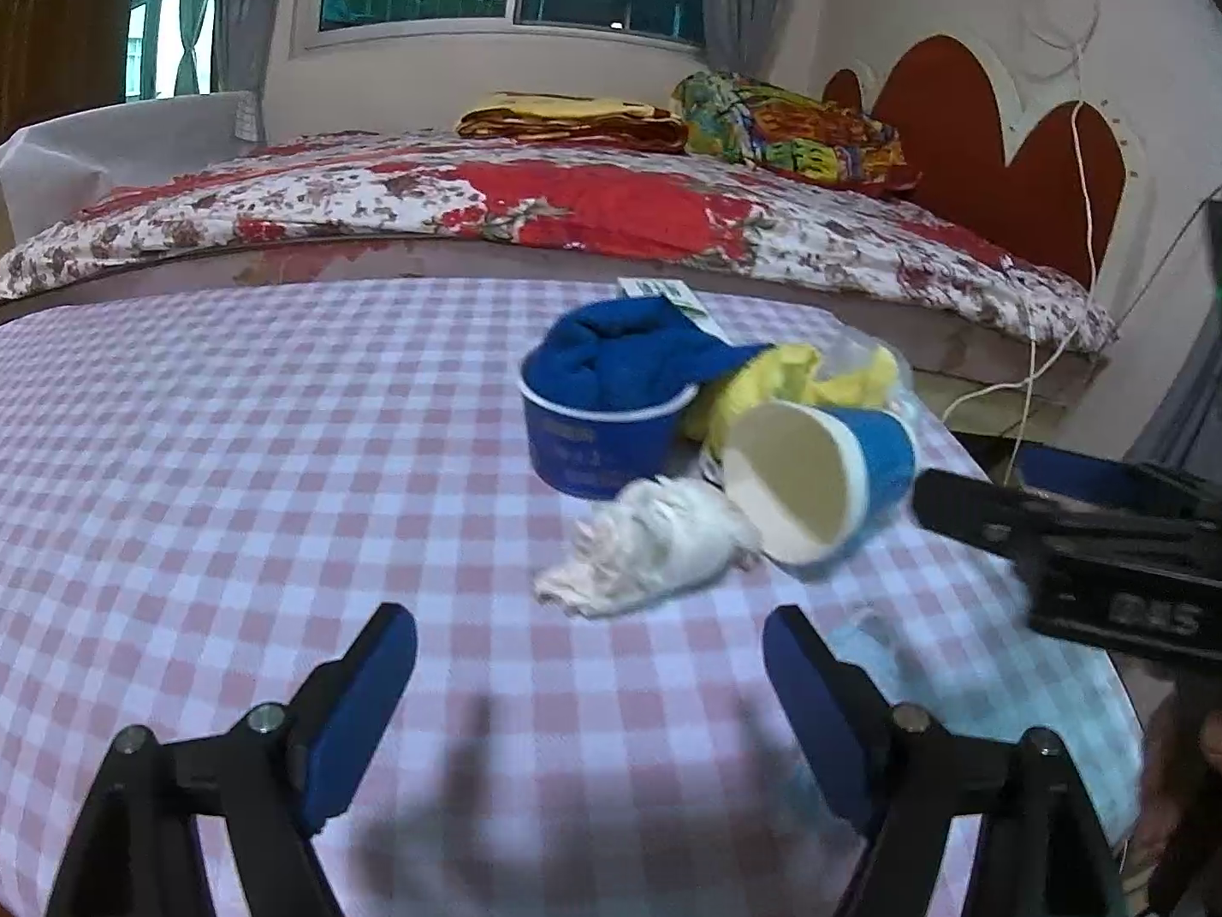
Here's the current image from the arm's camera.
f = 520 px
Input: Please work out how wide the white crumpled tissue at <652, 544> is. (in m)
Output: Approximately 0.045 metres.
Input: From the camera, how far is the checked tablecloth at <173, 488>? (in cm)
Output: Approximately 21.7 centimetres.
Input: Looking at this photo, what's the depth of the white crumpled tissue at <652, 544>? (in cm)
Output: Approximately 17.9 centimetres.
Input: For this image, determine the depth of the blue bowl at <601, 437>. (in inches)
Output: Approximately 8.6 inches.
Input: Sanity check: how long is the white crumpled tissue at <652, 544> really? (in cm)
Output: Approximately 8.7 centimetres.
